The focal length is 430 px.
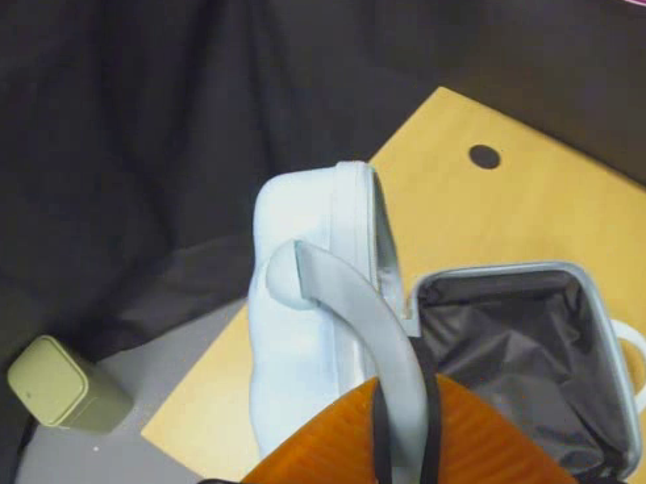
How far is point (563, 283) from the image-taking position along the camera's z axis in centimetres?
36.1

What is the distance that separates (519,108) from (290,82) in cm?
44.6

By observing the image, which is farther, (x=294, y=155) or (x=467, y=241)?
(x=294, y=155)

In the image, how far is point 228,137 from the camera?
2.845 feet

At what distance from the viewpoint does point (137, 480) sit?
0.896m

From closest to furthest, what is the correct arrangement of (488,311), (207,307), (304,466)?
(304,466), (488,311), (207,307)

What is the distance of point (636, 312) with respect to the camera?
0.420 meters

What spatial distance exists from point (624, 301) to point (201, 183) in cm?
85.2

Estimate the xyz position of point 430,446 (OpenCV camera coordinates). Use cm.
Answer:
(2.5, 6.1, 9.5)

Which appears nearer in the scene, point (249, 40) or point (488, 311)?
point (488, 311)

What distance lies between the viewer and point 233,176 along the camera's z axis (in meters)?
0.950

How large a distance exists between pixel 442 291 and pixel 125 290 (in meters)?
0.884

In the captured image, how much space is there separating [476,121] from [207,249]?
75.0 centimetres

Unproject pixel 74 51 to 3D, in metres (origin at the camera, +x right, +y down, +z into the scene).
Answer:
(-0.390, -0.297, 0.487)

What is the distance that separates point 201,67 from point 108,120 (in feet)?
0.693

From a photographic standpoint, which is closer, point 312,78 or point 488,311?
point 488,311

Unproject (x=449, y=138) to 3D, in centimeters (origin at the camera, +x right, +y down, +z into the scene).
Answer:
(18.2, -17.2, 57.9)

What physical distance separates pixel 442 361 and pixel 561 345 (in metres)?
0.118

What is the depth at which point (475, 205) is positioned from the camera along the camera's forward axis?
51.2 centimetres

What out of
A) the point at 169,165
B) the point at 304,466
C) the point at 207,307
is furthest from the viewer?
the point at 207,307

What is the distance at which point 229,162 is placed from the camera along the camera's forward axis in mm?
916

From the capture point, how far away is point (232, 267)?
1.134 m

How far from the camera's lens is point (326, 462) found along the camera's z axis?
0.092 meters
